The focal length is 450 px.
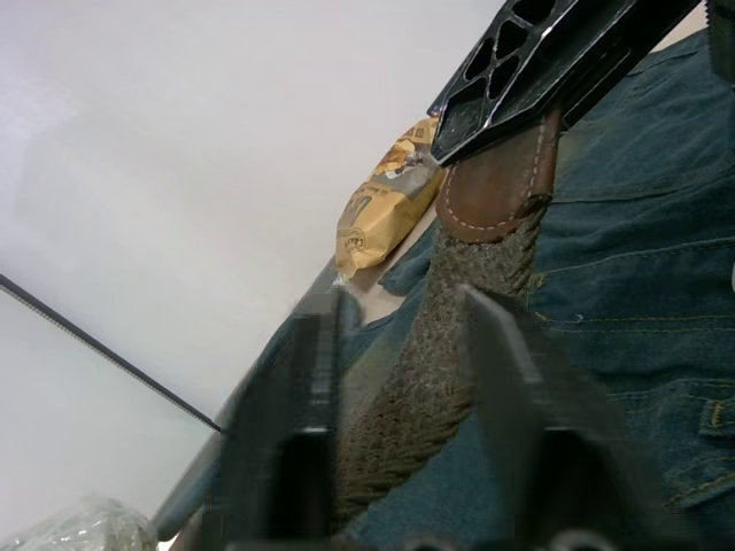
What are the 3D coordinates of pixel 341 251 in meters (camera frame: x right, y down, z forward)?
(-0.034, -0.033, 0.609)

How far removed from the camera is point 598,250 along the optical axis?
247 millimetres

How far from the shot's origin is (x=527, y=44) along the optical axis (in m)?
0.11

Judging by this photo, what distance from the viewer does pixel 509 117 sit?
0.358 ft

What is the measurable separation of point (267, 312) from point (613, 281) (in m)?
0.60

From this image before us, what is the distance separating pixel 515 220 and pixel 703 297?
0.12 m

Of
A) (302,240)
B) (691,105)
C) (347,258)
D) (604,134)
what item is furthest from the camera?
(302,240)

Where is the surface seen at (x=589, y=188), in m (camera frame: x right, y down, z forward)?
(0.152, -0.060, 0.307)

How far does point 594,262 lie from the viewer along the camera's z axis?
0.799 ft

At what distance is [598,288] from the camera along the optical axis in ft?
0.75

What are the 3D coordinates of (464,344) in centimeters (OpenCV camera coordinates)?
(2.3, 1.6, 10.5)

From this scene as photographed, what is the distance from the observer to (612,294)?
0.22 m

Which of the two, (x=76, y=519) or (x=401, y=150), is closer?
(x=76, y=519)

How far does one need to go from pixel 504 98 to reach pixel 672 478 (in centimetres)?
13.2

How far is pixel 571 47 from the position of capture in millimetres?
108

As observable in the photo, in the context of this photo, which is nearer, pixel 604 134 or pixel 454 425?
pixel 454 425

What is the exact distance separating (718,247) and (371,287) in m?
0.41

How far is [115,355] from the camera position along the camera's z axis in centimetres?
66.5

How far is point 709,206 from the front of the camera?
0.674 feet

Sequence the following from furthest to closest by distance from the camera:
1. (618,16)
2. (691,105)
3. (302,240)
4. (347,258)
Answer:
(302,240) > (347,258) > (691,105) > (618,16)

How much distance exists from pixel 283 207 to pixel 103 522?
0.56m

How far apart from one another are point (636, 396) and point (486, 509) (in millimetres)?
80

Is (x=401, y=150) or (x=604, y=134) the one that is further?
(x=401, y=150)
